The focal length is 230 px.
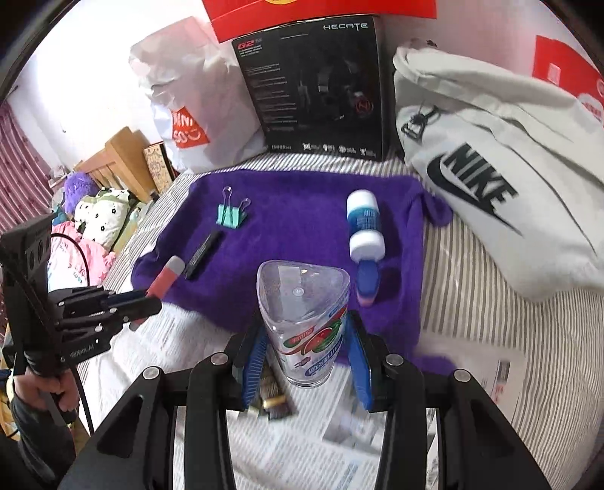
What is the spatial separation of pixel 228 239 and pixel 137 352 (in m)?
0.205

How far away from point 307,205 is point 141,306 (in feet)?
0.751

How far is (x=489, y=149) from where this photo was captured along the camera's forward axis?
6.29 inches

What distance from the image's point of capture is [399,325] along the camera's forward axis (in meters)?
0.172

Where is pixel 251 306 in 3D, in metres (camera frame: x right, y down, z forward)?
(-0.059, 0.053, 0.237)

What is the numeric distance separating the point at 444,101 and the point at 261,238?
28.7 centimetres

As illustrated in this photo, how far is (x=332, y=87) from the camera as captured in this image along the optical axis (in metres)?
0.255

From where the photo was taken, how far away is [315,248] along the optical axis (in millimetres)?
261

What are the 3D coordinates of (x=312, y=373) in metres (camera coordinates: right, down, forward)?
(0.002, 0.059, 0.106)

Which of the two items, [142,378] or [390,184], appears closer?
[142,378]

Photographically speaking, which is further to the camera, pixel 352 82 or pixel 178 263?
pixel 352 82

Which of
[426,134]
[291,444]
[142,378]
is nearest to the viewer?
[142,378]

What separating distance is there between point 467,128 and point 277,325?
267mm

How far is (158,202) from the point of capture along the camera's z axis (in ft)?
1.375

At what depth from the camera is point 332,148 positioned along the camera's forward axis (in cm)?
34.9

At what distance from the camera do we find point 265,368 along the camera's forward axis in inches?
7.58

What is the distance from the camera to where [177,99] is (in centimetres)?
24.4
